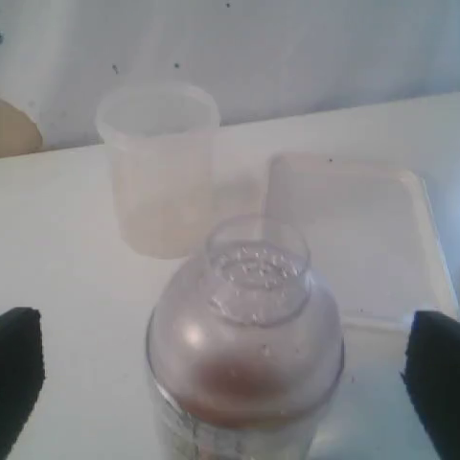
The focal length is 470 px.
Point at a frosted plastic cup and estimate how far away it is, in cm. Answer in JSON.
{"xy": [163, 157], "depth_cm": 35.8}
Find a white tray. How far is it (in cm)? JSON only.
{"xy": [363, 216], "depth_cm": 49.3}
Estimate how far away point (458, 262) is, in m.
0.448
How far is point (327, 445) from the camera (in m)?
0.311
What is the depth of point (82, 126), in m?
0.583
